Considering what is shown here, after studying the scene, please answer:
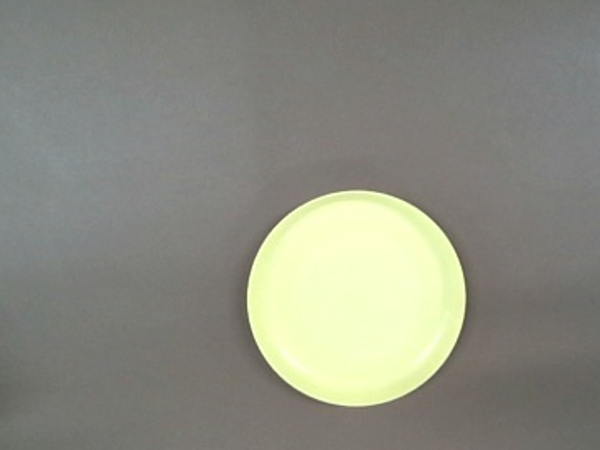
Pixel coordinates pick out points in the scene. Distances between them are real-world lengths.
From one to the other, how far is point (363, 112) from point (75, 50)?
243mm

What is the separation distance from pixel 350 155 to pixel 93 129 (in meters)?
0.22

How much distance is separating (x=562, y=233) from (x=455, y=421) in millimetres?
190

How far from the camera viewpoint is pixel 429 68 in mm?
539

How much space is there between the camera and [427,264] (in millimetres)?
538

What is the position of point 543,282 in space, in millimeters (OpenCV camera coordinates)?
(212, 50, 539)

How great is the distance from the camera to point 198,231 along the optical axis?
554mm

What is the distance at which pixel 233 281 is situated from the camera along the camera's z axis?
55.4 cm

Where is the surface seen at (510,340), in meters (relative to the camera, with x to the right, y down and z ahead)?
(0.185, 0.101, 0.542)

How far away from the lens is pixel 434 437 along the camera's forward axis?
0.55m

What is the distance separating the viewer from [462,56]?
53.7cm

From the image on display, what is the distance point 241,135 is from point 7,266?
0.756 feet

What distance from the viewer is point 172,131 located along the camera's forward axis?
0.55 meters

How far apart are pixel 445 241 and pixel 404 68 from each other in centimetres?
14.8

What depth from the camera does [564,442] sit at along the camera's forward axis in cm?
54.2

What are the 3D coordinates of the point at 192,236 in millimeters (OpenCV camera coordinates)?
(-91, 11, 555)

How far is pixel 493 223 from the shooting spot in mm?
540

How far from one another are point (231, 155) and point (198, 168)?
3.0 centimetres
